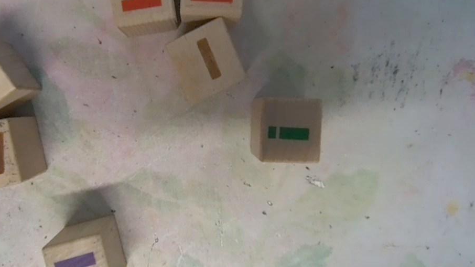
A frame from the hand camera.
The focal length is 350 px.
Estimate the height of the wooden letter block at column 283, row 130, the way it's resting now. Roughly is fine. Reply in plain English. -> As it sits, the wooden letter block at column 283, row 130 is 3 centimeters tall.
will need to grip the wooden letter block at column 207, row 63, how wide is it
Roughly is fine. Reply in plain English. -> The span of the wooden letter block at column 207, row 63 from edge to edge is 3 centimeters.
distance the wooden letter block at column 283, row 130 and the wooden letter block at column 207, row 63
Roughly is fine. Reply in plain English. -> The estimated distance from the wooden letter block at column 207, row 63 to the wooden letter block at column 283, row 130 is 5 centimeters.
